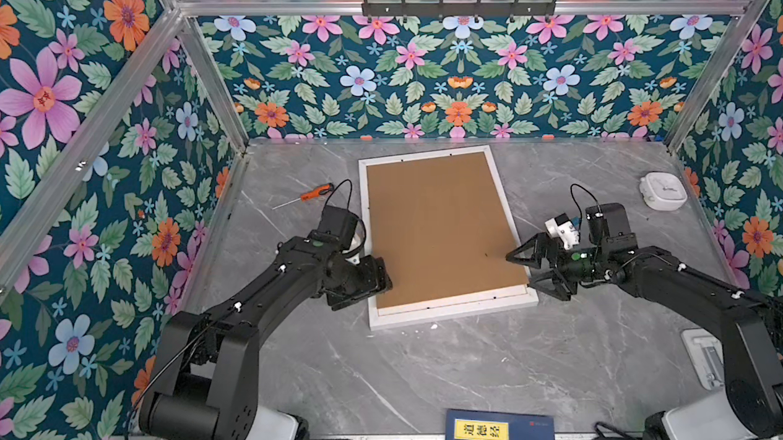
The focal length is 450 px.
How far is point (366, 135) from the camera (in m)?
1.250
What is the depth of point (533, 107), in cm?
118.2
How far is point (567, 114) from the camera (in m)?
1.196
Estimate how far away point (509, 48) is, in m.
1.049
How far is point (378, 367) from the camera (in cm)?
85.9
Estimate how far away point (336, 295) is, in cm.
81.1
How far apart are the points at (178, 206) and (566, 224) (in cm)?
82.7
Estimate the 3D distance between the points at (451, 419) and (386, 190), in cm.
51.6
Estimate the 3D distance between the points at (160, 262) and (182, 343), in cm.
57.8
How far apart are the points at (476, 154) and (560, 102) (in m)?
0.255
